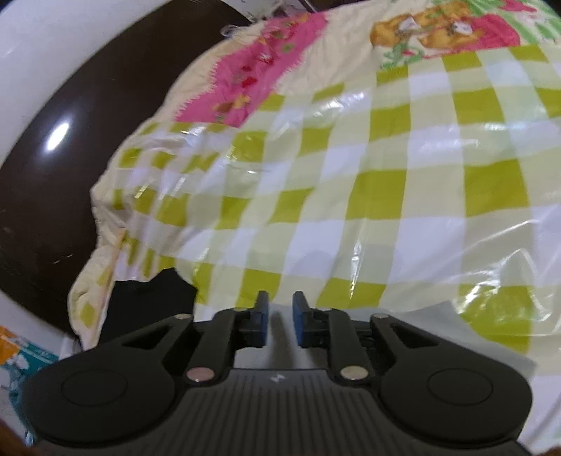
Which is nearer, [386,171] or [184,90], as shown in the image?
[386,171]

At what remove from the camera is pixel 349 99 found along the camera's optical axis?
330 mm

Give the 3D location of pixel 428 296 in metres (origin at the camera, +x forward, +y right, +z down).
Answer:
(0.149, 0.101, 0.039)

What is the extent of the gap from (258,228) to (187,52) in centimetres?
92.7

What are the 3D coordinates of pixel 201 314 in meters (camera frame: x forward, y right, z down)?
(0.311, -0.094, 0.097)

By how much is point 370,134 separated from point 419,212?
13.1 cm

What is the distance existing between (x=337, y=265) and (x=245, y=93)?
0.558 metres

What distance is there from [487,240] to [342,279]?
0.118 metres

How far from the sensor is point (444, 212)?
0.171m

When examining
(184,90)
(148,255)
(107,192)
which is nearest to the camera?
(148,255)

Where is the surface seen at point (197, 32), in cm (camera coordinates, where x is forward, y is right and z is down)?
(82.8, -33.8, -88.0)

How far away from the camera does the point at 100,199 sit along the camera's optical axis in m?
0.567

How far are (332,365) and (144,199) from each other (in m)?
0.540

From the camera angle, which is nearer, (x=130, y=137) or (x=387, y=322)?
(x=387, y=322)

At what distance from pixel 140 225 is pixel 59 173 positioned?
0.426 m

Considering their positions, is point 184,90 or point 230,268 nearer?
point 230,268

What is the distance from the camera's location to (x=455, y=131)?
193 mm

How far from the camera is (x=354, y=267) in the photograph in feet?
0.661

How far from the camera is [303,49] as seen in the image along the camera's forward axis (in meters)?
0.608

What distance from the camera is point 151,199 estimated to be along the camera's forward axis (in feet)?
1.644

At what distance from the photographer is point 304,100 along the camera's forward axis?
1.277 ft

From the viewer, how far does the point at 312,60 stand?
523 mm

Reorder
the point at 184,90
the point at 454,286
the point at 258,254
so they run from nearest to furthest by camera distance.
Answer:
the point at 454,286 < the point at 258,254 < the point at 184,90
